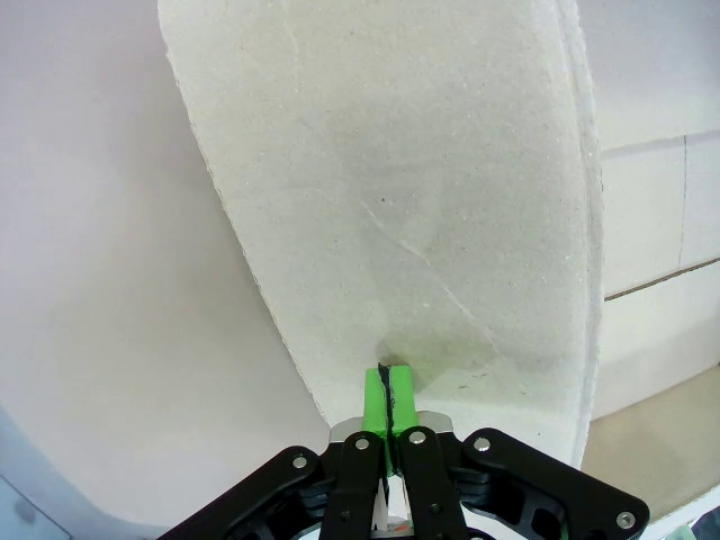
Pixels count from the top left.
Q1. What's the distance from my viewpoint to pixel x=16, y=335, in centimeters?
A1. 24.1 cm.

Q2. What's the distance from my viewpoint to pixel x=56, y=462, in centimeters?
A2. 32.8 cm.

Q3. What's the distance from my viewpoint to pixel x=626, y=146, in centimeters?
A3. 17.7 cm.

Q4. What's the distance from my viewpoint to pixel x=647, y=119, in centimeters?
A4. 16.8 cm.

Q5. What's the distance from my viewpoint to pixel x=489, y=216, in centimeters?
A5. 10.4 cm.

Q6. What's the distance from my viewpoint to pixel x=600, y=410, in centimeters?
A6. 27.2 cm.

